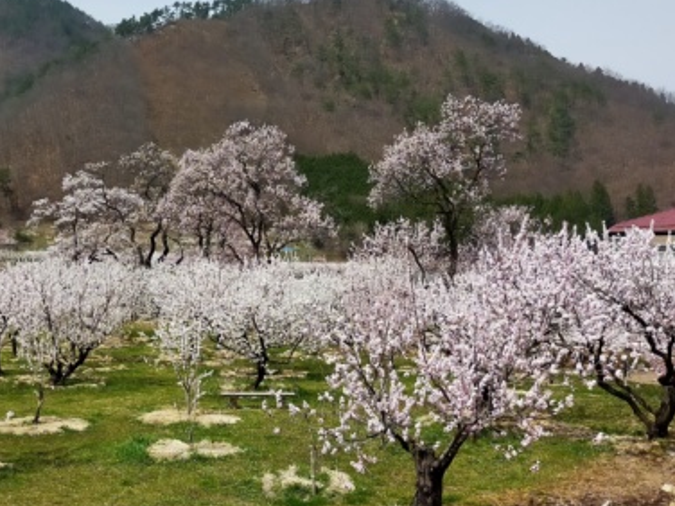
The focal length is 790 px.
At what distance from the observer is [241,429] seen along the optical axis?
74.5ft

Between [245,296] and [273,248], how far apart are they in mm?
23691

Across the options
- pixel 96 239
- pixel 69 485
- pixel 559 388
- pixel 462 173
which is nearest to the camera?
pixel 69 485

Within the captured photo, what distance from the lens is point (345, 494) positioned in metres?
16.6

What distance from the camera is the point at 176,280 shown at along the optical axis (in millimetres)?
44639

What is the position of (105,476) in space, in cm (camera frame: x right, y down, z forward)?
(-524, 502, 1771)

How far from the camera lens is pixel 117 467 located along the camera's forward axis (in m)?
18.5

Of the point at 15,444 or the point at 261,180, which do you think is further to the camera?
the point at 261,180

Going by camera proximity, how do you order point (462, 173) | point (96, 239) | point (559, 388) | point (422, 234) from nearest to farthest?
1. point (559, 388)
2. point (462, 173)
3. point (422, 234)
4. point (96, 239)

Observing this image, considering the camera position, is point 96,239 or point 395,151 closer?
point 395,151

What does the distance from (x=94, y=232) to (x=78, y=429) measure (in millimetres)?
44937

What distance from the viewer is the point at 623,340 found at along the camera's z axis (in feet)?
90.5

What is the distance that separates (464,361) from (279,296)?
20257mm

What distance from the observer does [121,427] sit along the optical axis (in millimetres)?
23009

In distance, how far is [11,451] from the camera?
65.3 feet

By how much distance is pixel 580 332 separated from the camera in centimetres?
2295

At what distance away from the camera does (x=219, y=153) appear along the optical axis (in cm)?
5136

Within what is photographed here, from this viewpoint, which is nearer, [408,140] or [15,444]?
[15,444]

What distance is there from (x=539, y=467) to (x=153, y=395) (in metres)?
14.7

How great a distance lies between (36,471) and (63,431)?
168 inches

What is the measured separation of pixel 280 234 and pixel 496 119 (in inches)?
835

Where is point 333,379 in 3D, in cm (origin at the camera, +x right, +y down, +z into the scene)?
(-12, 240, 1538)

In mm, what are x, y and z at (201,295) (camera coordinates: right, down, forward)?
(-6001, 1870, 34592)
